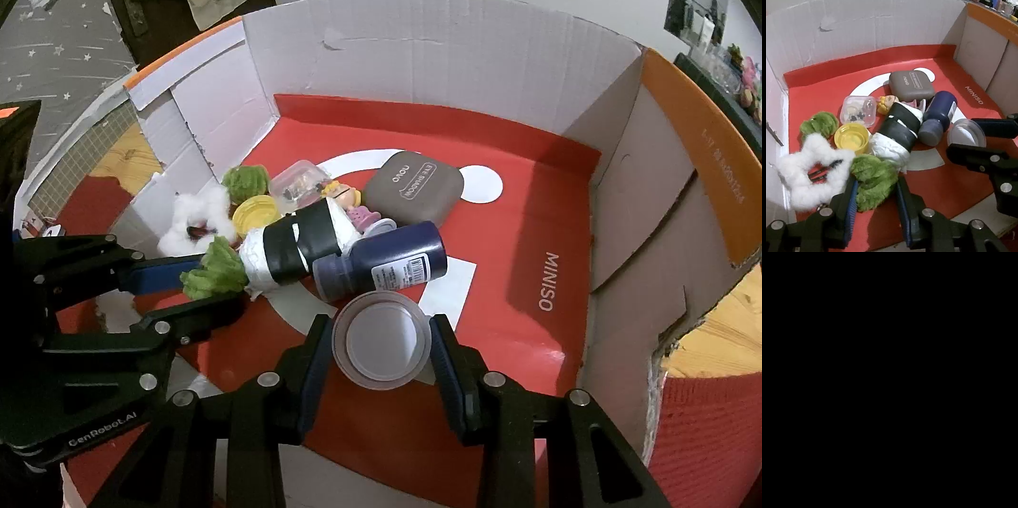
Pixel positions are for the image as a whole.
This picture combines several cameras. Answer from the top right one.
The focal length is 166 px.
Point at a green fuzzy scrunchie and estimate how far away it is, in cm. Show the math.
Location: (874, 179)
Endpoints: (871, 155), (879, 204)
Size in pixels = sqrt((879 - 871)**2 + (204 - 155)**2) = 50 px
Actual size ~ 3.5 cm
Distance = focal length * actual size / size in pixels = 166 * 3.5 / 50 = 11.6 cm
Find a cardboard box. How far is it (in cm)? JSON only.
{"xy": [866, 25], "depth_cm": 16.3}
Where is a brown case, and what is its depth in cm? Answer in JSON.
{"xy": [911, 84], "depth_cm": 17.2}
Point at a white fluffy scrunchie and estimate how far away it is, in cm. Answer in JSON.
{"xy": [812, 171], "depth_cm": 12.7}
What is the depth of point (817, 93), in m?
0.19
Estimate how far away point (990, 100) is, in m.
0.18
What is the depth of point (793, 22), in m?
0.13
